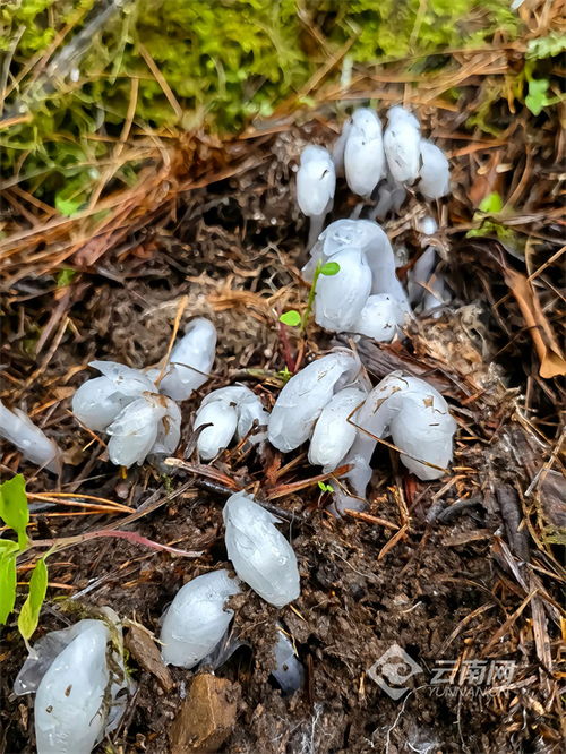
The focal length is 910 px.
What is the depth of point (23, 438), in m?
0.22
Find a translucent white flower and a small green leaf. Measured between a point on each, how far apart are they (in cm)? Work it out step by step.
Translucent white flower: pixel (404, 428), depth ≈ 19.5 cm
Small green leaf: pixel (33, 600), depth ≈ 16.9 cm
Difference in the image plane ≈ 7.9 cm
Depth difference = 19.5 - 16.9 = 2.6 cm
Total distance = √(difference in the image plane² + depth difference²) = √(7.9² + 2.6²) = 8.3 cm
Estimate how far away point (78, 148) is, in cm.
24.9
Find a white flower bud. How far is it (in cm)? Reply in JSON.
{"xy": [74, 695], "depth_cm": 17.0}
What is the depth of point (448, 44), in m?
0.26
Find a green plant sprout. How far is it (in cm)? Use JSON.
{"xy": [310, 301], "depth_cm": 22.0}
